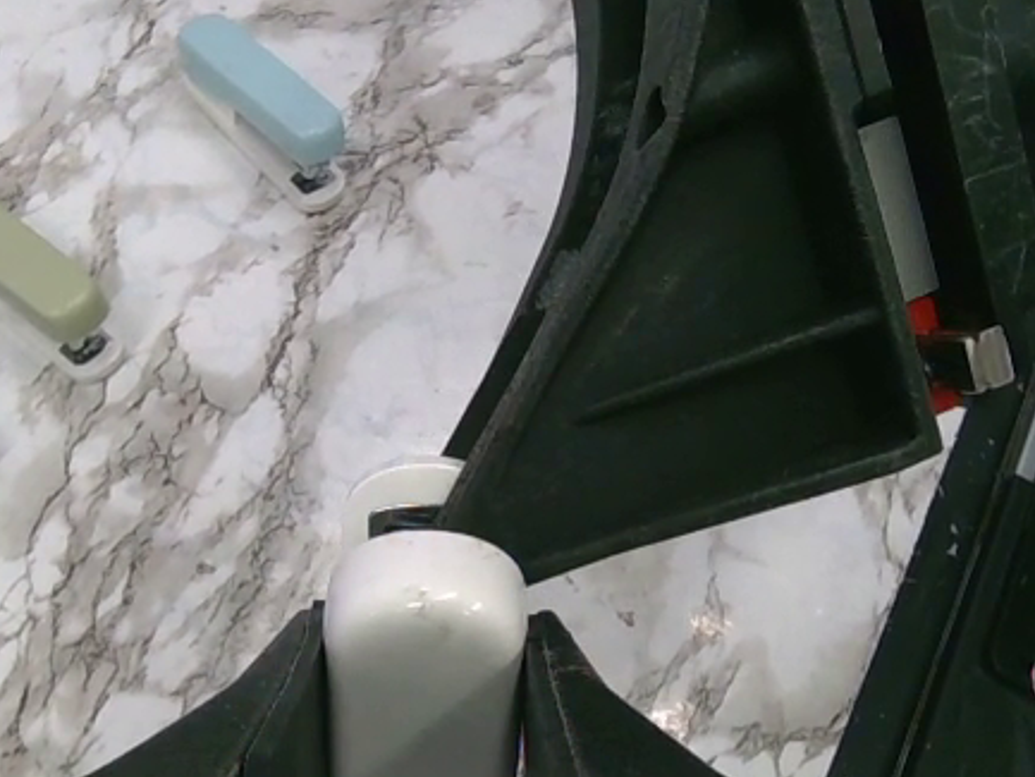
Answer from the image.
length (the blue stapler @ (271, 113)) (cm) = 10.4
